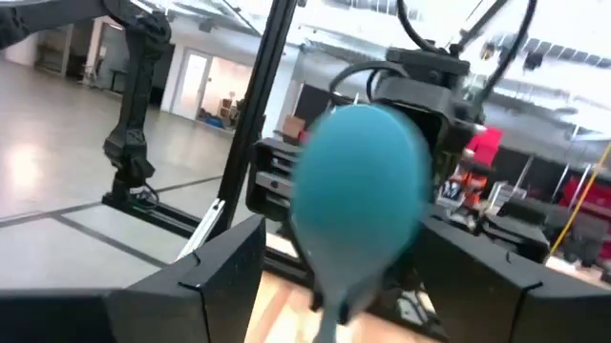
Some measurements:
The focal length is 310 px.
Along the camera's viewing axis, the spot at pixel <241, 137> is 0.59 m out.
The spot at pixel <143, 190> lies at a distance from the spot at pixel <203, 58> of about 5.17 m.
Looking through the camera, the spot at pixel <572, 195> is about 3.92 m away.
